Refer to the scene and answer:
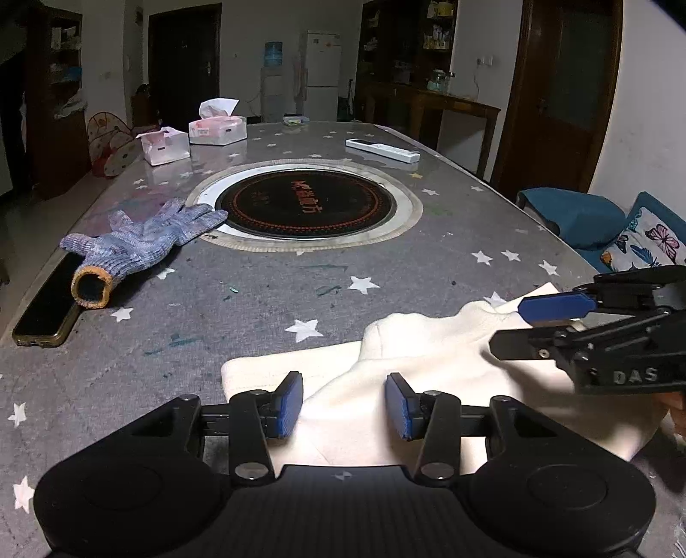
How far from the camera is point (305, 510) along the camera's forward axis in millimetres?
50

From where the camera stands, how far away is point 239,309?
22.5cm

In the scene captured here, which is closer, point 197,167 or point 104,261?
point 104,261

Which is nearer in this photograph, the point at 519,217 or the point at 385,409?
the point at 385,409

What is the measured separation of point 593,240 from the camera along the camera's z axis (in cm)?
103.2

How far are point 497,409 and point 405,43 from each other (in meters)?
4.192

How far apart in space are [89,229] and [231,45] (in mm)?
4624

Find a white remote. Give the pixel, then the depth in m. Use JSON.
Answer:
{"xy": [382, 150], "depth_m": 0.569}

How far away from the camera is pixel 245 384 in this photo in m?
0.157

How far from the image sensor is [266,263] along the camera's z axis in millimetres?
272

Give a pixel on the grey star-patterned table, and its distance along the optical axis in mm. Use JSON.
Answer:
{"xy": [257, 309], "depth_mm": 226}

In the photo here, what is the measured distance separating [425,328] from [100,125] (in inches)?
165.58

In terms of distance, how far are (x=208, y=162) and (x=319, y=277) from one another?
41.1cm

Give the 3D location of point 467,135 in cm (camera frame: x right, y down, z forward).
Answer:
(106.1, -143.9, 235.1)

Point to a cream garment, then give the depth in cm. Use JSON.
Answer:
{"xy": [429, 365], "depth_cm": 17.0}

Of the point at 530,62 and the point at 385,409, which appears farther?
the point at 530,62

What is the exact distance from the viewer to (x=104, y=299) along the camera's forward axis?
20.2cm

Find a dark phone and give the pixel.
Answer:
(47, 309)

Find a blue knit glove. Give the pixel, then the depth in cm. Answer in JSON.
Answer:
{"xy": [146, 241], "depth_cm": 25.8}

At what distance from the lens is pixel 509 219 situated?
40.5 cm

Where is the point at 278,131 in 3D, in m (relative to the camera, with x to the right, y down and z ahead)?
(-0.167, -0.428, 0.709)

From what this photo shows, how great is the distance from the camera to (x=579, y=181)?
1.521 metres

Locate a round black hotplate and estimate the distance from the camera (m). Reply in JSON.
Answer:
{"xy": [305, 204], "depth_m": 0.383}
